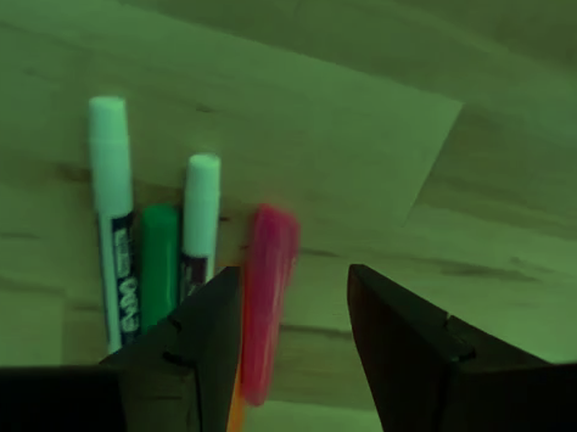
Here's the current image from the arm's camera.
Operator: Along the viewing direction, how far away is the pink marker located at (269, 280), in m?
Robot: 0.127
